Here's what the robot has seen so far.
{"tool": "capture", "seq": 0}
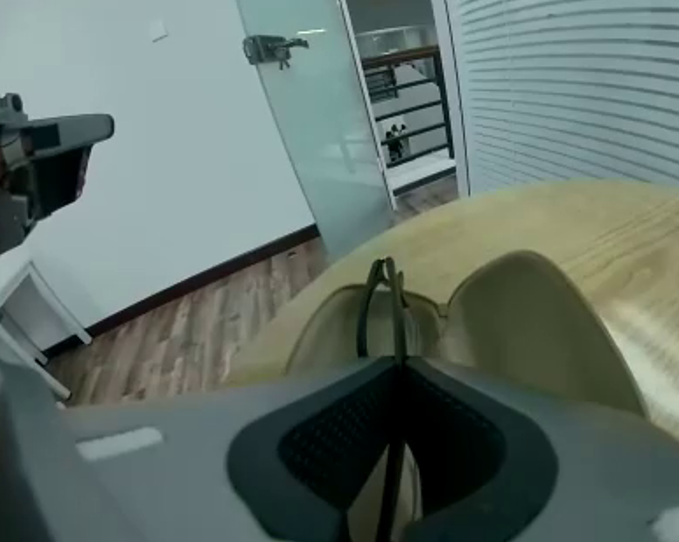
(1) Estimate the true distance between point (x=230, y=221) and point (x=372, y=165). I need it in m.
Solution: 0.92
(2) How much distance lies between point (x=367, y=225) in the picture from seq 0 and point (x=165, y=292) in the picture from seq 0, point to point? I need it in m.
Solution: 1.49
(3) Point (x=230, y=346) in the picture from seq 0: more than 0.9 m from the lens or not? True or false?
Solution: True
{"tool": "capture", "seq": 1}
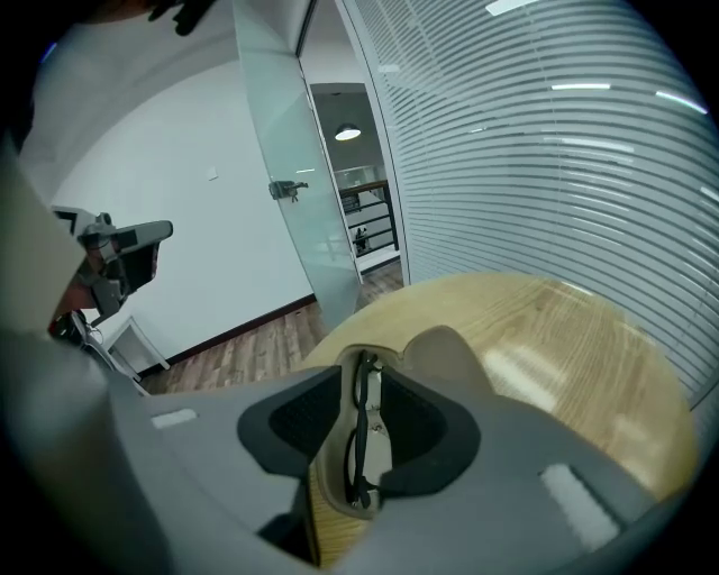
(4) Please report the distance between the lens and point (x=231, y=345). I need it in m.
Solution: 1.41
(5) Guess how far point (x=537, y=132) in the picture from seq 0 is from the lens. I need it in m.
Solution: 0.38
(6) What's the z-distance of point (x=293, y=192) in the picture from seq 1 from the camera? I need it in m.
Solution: 0.68
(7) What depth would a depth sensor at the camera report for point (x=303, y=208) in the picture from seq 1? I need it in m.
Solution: 0.80
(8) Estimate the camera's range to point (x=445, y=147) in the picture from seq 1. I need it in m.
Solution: 0.38
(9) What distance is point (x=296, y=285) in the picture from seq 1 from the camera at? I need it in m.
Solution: 1.60
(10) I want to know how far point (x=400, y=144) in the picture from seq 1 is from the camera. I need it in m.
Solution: 0.50
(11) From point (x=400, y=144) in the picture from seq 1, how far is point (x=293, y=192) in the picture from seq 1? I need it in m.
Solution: 0.49
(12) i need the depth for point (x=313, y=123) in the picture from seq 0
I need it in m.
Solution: 0.80
